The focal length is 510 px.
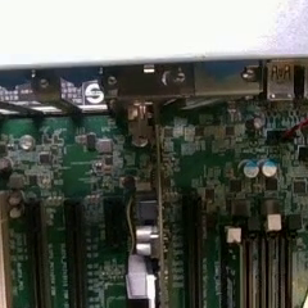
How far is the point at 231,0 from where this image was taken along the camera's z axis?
0.370ft

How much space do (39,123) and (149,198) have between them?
88 millimetres

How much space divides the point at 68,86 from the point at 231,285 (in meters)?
0.15

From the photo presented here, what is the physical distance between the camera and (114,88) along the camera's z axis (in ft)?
0.51

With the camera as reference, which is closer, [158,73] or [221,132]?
[158,73]

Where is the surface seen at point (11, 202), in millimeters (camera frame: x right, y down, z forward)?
(-73, 25, 253)

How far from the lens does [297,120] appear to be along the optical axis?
0.27m

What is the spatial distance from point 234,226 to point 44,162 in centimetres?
10.2

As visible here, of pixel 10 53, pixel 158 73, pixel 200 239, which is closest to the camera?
pixel 10 53

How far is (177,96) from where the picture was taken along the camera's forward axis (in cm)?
16.2

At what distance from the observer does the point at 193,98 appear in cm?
16.3

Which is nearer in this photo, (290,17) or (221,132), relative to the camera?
(290,17)

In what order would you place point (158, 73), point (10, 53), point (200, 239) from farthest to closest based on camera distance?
point (200, 239) > point (158, 73) > point (10, 53)

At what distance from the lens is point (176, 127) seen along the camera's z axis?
26.6 centimetres

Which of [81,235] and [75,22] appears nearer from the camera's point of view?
[75,22]

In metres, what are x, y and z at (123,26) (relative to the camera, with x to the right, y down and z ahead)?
(-0.007, -0.028, 0.111)

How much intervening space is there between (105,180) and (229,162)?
65 mm

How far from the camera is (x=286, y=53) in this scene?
11.5cm

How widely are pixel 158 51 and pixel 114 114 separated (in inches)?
6.00

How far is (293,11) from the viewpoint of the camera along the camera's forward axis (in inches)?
4.49

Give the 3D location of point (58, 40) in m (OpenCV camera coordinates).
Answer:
(-0.021, -0.025, 0.110)

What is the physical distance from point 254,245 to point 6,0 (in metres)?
0.20

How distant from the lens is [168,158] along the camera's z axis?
0.27 m
